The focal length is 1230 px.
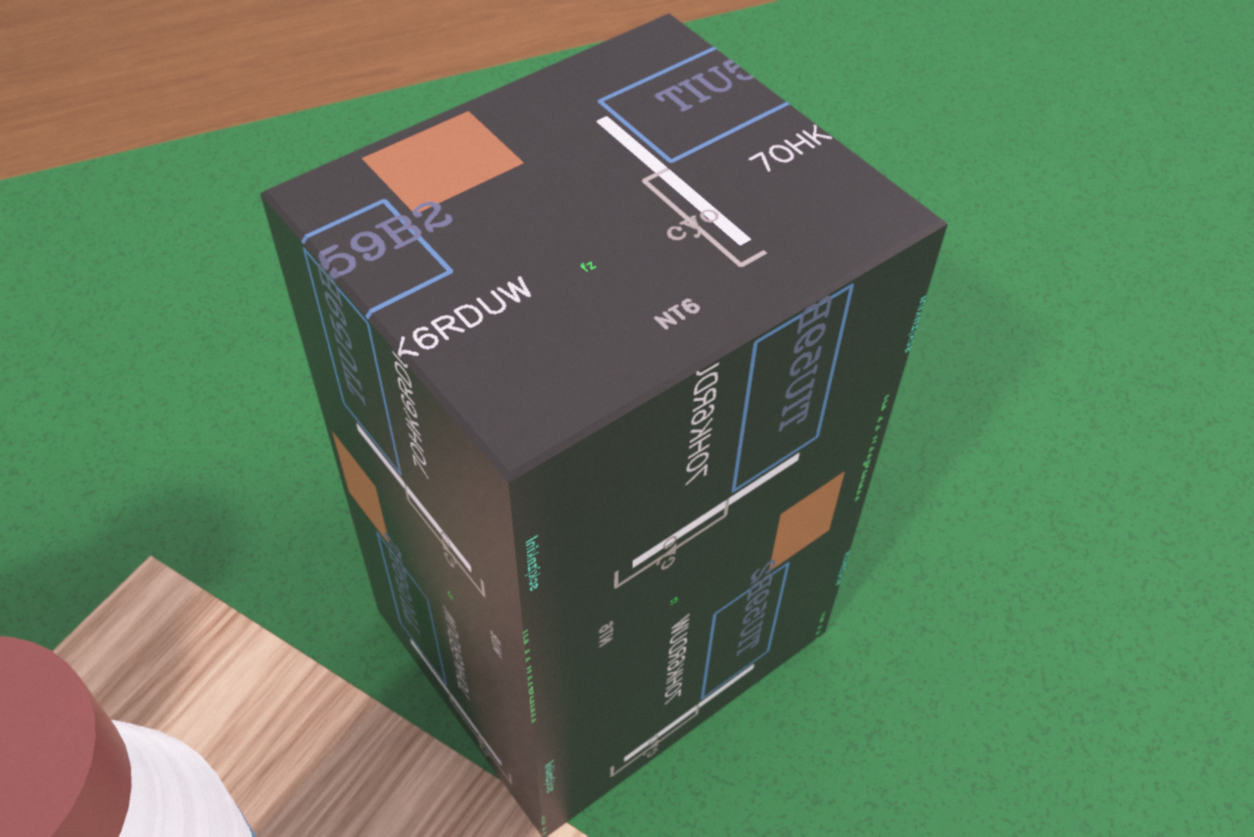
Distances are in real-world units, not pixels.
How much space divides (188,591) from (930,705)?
6.60 inches

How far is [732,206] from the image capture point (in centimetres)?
18.0

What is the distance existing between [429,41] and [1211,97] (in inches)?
67.10

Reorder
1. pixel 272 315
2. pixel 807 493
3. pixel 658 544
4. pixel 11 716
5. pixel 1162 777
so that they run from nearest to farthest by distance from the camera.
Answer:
pixel 11 716
pixel 658 544
pixel 807 493
pixel 1162 777
pixel 272 315

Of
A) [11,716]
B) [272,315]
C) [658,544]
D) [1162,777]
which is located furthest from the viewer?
[272,315]

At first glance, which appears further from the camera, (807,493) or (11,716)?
(807,493)

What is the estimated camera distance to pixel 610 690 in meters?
0.216

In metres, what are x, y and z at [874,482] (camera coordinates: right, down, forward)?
(0.061, 0.016, 0.303)

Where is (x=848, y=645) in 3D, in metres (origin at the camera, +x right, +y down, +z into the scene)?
(0.050, 0.051, 0.276)

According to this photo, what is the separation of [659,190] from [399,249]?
39mm

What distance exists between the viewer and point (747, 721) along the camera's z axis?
26.4cm

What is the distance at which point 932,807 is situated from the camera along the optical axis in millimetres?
253

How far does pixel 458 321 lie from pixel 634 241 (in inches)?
1.12

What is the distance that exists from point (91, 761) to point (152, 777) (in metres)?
0.022

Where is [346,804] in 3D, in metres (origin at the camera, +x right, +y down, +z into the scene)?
(-0.057, 0.078, 0.251)

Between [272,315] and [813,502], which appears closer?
[813,502]

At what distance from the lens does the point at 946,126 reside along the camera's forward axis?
0.389 m

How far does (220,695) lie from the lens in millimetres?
265

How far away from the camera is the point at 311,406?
0.315 meters

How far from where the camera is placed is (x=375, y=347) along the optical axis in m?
0.169

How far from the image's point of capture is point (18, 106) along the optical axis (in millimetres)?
1836

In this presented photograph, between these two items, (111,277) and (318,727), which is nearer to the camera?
(318,727)

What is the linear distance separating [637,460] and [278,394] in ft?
0.579
